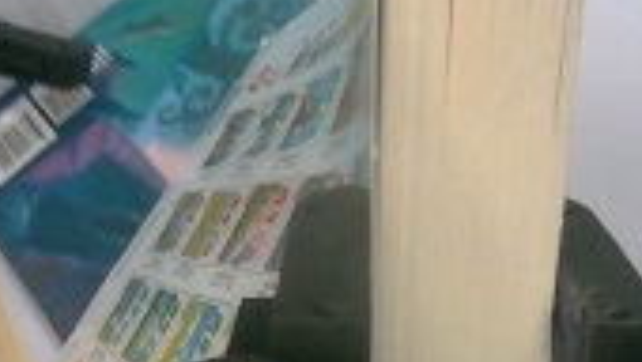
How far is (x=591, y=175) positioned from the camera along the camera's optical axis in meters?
0.337

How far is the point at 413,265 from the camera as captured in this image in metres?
0.082

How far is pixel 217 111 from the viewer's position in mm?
337

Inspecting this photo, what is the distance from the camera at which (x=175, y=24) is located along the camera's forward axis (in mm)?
366

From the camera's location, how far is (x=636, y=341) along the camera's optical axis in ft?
0.248

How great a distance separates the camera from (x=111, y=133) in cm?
34.8

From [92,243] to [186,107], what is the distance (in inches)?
2.64

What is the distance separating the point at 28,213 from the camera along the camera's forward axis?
0.343 metres

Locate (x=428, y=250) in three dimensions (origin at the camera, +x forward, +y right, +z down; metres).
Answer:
(0.082, 0.011, 0.007)

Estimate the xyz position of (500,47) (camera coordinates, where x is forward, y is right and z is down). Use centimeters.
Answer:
(8.0, 1.8, -1.3)

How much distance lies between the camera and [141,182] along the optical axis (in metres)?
0.334

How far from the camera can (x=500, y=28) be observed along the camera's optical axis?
3.13 inches

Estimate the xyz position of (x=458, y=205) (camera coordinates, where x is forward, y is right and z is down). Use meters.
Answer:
(0.081, 0.014, 0.002)
